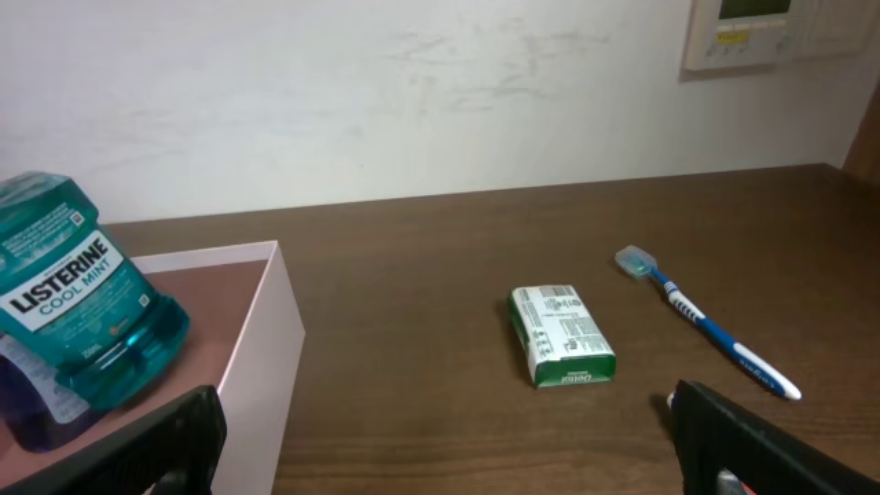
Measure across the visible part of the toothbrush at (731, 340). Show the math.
Real size ≈ 18.7 cm
Opposite edges: (622, 250), (801, 398)
Apparent size = √((801 − 622)² + (398 − 250)²) = 232 px
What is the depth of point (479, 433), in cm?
28.5
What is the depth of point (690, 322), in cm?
36.0
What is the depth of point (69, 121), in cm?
56.2
